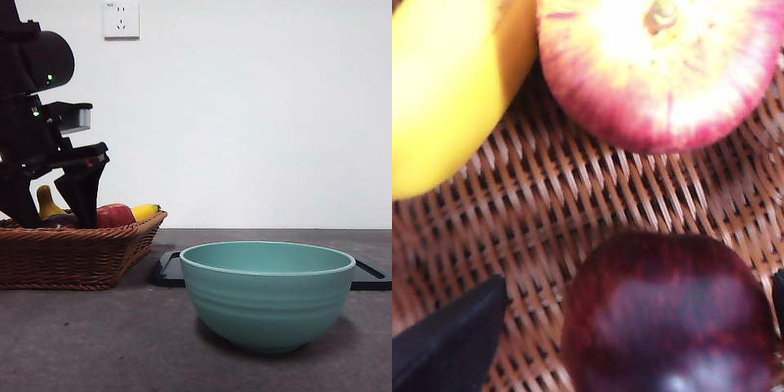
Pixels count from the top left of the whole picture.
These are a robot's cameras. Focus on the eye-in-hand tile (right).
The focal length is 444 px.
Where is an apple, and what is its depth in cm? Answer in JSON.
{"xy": [659, 40], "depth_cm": 11.3}
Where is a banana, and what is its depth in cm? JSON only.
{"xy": [427, 80], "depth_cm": 10.8}
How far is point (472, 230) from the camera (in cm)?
16.7
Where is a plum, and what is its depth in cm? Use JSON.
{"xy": [665, 324], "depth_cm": 10.7}
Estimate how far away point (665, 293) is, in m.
0.109
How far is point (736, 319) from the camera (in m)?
0.111
